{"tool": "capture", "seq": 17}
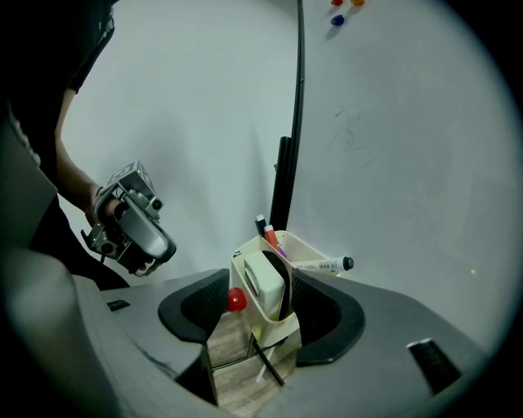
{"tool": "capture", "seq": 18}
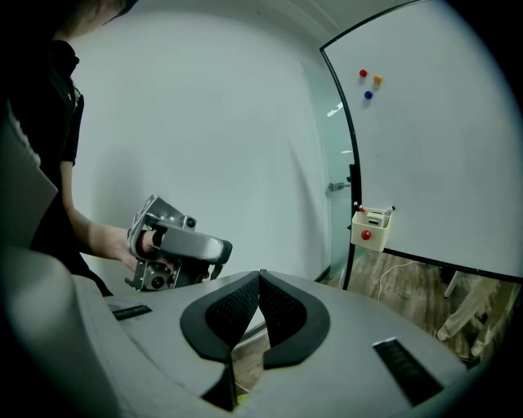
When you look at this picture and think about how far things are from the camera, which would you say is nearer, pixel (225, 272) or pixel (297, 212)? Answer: Pixel (225, 272).
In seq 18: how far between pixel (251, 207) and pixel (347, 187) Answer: 37.2 in.
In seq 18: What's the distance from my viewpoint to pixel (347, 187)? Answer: 40.2 in.
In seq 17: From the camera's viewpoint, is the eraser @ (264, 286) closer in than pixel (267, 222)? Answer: Yes.
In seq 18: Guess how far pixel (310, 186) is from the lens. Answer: 37.1 in.
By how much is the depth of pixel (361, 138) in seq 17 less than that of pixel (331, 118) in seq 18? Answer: 31.1 in.
